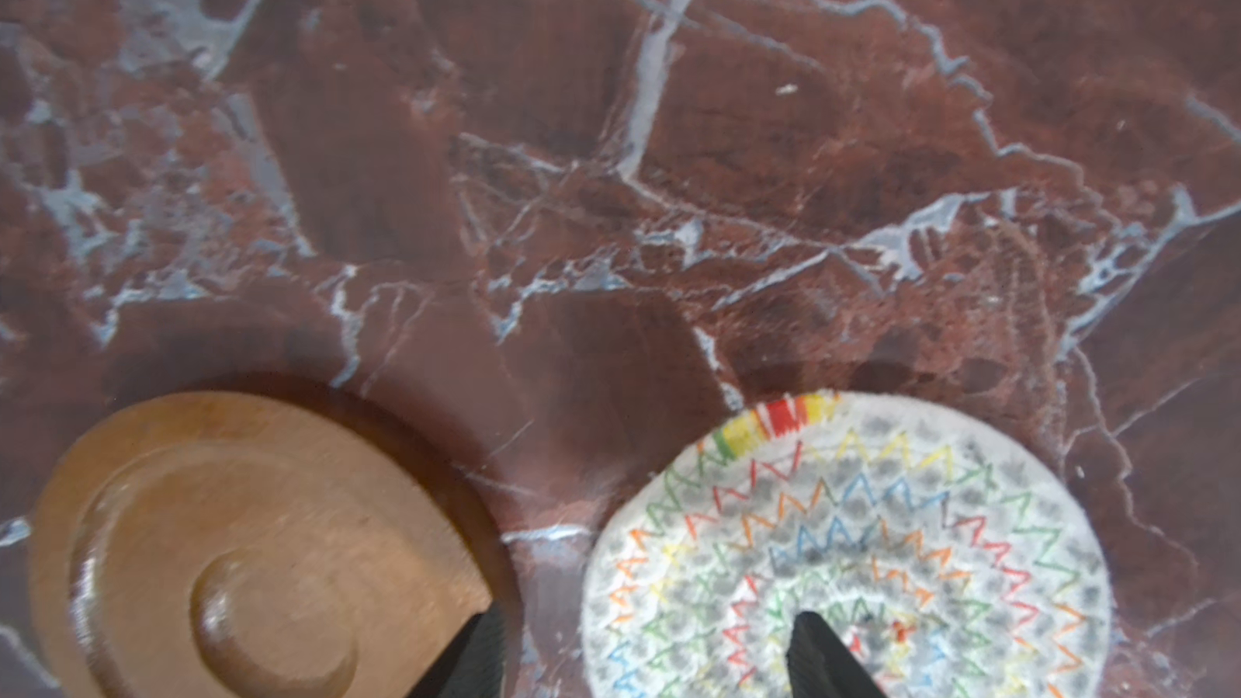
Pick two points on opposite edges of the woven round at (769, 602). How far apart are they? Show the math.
True size ≈ 10.4 cm
Edge pixels: (583, 604), (1110, 600)
Size in the image = √((1110 - 583)² + (604 - 600)²) = 527 px
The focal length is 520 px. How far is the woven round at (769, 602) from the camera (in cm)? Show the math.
Depth = focal length × true size / size in the image = 520 × 10.4 / 527 = 10.3 cm
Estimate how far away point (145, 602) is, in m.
0.118
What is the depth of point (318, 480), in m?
0.106
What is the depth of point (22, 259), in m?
0.112
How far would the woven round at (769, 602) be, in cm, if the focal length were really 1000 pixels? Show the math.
Depth = focal length × true size / size in the image = 1000 × 10.4 / 527 = 19.7 cm
